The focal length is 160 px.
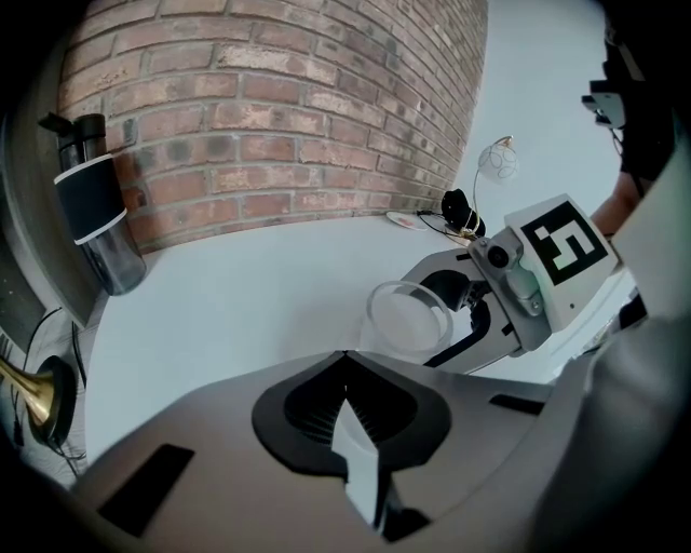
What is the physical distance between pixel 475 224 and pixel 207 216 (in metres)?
0.899

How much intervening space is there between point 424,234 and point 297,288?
46.6 centimetres

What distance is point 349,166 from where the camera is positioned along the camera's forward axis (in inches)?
15.26

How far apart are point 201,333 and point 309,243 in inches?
9.54

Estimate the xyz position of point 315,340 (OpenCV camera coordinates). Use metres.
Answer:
(-0.032, 0.074, 0.171)

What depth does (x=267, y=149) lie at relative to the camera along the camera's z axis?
25.7cm

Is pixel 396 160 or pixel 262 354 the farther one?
pixel 396 160

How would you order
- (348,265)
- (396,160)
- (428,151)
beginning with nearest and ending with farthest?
(348,265), (396,160), (428,151)

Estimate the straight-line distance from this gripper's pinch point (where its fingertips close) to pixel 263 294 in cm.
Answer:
15.4

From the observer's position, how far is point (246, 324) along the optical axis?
166 mm

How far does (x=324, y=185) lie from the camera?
1.250ft

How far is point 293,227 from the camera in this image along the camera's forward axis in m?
0.372

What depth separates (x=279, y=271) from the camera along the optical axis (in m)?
0.246

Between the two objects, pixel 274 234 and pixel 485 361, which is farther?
pixel 274 234

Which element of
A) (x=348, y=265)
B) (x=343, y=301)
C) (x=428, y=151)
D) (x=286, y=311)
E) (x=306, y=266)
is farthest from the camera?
(x=428, y=151)

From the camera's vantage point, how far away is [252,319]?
0.173m

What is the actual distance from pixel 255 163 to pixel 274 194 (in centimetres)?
7.8

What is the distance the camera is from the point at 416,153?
0.493 m

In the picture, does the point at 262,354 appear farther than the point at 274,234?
No

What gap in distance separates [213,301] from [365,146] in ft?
1.586

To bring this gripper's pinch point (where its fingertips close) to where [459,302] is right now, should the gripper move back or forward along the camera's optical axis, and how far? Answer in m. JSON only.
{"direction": "forward", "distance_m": 0.054}

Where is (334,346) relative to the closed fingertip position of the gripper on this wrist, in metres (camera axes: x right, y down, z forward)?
(-0.020, 0.025, 0.058)

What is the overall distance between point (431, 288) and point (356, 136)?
415 millimetres

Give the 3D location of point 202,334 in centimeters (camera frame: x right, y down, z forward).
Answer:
(-15.8, 6.8, 14.1)

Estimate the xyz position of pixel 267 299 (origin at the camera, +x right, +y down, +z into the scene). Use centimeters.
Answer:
(-10.1, 3.4, 20.0)

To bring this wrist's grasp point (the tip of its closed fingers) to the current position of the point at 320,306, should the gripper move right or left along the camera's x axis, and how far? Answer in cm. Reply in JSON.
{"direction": "left", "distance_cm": 4.1}

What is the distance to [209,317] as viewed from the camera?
0.524 ft
